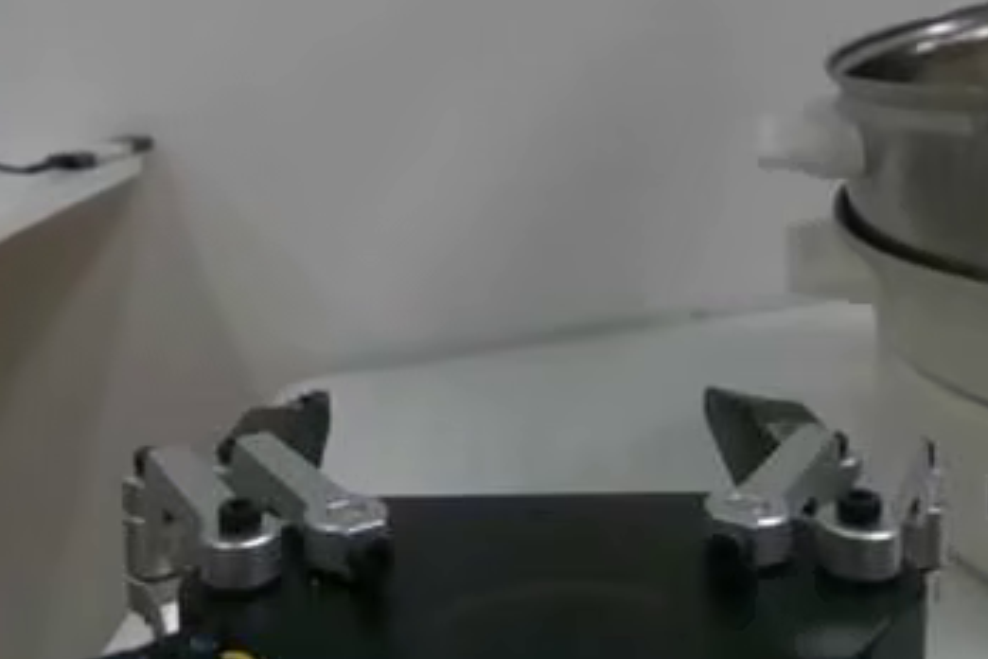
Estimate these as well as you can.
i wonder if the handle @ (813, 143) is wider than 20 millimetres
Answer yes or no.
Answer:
Yes
